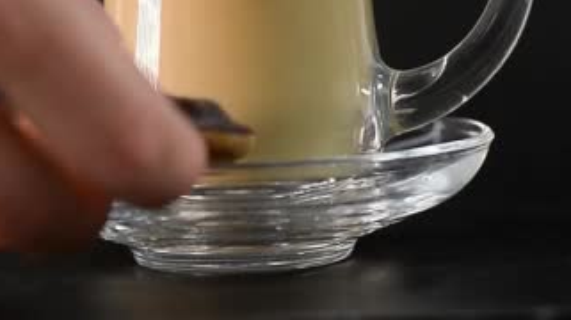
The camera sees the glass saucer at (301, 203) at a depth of 74cm.
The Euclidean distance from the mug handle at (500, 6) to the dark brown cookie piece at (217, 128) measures 11cm.
